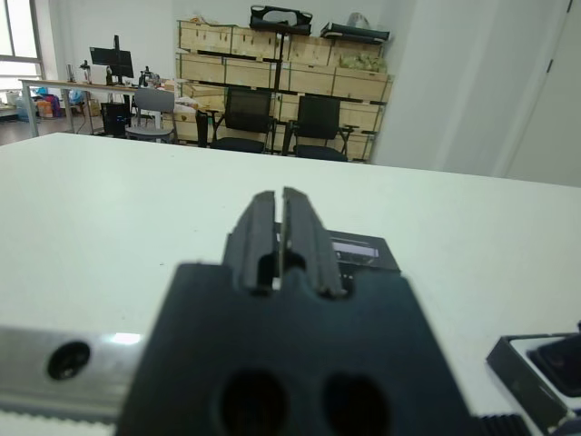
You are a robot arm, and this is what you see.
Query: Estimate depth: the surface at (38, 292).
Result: about 0.18 m
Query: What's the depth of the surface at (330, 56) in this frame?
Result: about 2.70 m
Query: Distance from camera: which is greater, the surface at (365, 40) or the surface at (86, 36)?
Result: the surface at (86, 36)
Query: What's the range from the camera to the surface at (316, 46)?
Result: about 2.69 m
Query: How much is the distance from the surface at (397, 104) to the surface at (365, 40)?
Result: about 0.75 m
